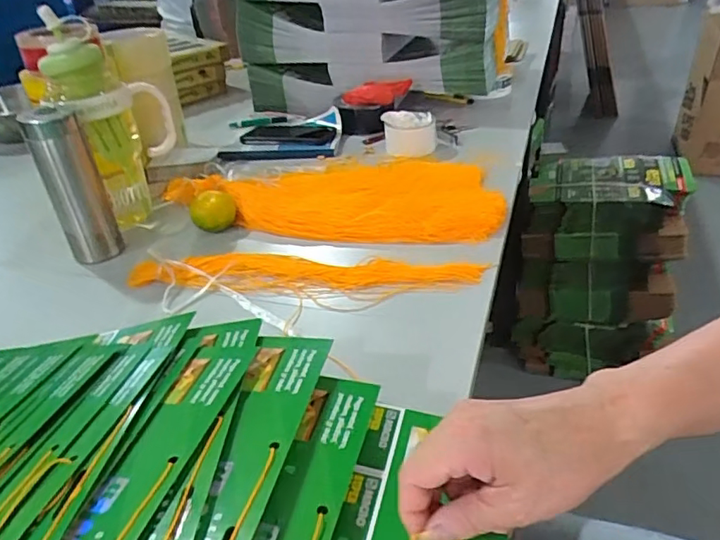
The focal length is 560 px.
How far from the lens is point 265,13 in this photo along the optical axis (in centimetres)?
107.0

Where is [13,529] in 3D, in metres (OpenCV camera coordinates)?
(-0.196, 0.147, 0.317)

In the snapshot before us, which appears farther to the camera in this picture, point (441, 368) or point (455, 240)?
point (455, 240)

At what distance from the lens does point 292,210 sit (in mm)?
734

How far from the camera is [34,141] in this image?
2.052 ft

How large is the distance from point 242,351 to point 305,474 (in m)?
0.12

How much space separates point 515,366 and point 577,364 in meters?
0.16

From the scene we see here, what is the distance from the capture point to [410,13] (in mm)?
957

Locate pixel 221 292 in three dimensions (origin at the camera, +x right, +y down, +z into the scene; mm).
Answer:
(-155, 25, 629)

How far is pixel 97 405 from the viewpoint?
1.300ft

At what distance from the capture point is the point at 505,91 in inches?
42.69

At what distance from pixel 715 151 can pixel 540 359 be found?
1.31 meters

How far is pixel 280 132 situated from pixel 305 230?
14.12 inches

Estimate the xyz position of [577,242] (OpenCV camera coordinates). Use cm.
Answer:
(50.7, -6.5, 130.4)

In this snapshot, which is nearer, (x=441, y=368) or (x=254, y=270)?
(x=441, y=368)

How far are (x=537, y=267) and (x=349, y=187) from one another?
0.71 meters

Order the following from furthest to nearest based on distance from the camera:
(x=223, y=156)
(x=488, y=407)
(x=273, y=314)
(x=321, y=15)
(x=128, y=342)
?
(x=321, y=15) → (x=223, y=156) → (x=273, y=314) → (x=128, y=342) → (x=488, y=407)

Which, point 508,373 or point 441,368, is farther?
point 508,373

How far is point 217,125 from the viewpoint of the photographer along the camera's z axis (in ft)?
3.61

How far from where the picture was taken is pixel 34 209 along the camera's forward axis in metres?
0.81

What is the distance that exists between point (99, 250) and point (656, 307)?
1.21 metres

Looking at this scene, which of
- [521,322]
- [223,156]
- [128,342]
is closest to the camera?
[128,342]

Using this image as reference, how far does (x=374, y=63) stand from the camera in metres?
1.04
